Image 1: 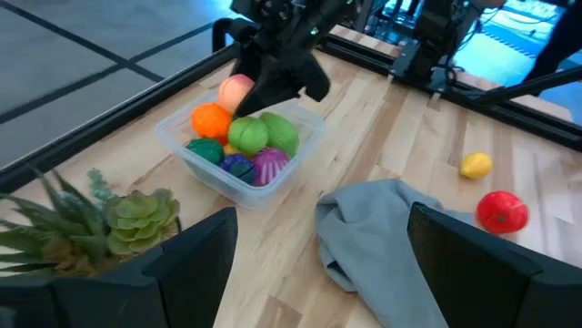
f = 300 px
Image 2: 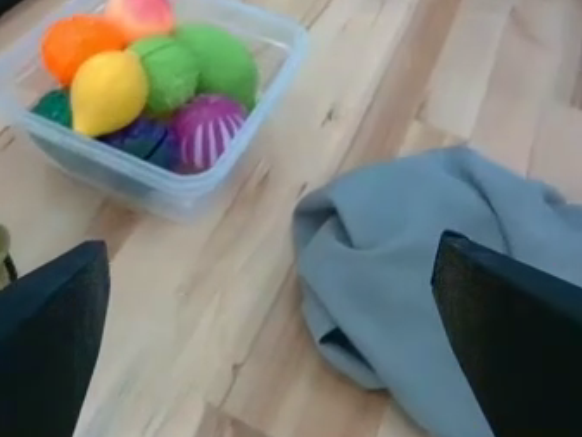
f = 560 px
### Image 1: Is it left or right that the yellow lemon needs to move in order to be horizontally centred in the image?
left

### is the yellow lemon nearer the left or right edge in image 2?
left

